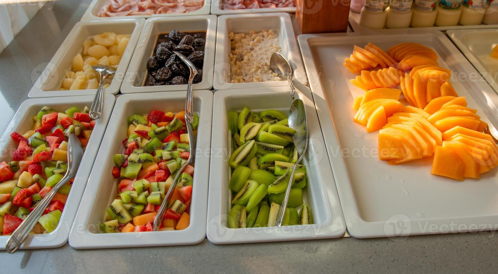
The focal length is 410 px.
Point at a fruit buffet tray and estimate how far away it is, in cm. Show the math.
Position in the image: (311, 161)
Edge pixels: (238, 89), (298, 238)
Apparent size = √((298 - 238)² + (238 - 89)²) = 161 px
Physical size ≈ 23.9 cm
Depth = focal length · physical size / apparent size = 410 · 23.9 / 161 = 60.9 cm
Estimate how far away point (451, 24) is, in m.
0.928
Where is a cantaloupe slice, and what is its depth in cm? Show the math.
Position in the image: (448, 163)
Edge pixels: (435, 152), (463, 178)
Apparent size = √((463 - 435)² + (178 - 152)²) = 38 px
Physical size ≈ 5.7 cm
Depth = focal length · physical size / apparent size = 410 · 5.7 / 38 = 61.5 cm
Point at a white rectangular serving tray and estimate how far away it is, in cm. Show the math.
Position in the image: (108, 183)
Edge pixels: (103, 247), (194, 90)
Apparent size = √((194 - 103)² + (247 - 90)²) = 181 px
Physical size ≈ 26.7 cm
Depth = focal length · physical size / apparent size = 410 · 26.7 / 181 = 60.5 cm
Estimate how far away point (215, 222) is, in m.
0.541
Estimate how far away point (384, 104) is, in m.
0.692
